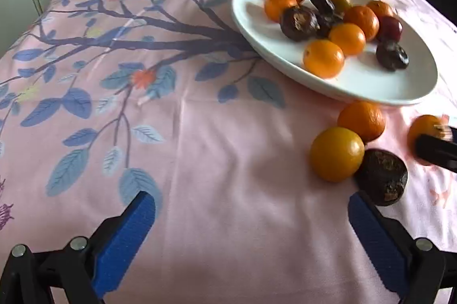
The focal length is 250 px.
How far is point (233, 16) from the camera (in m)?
0.216
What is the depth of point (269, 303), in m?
0.111
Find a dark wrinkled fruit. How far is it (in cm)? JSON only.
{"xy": [381, 175], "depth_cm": 14.7}
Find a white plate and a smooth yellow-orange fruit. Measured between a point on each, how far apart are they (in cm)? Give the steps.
White plate: at (362, 78), depth ≈ 22.6 cm
Smooth yellow-orange fruit: at (337, 150), depth ≈ 14.6 cm
Offset in the image plane ≈ 8.5 cm
Depth offset = 22.6 - 14.6 = 8.0 cm
Total distance = √(offset in the image plane² + depth offset²) = √(8.5² + 8.0²) = 11.7 cm
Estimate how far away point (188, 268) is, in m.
0.119
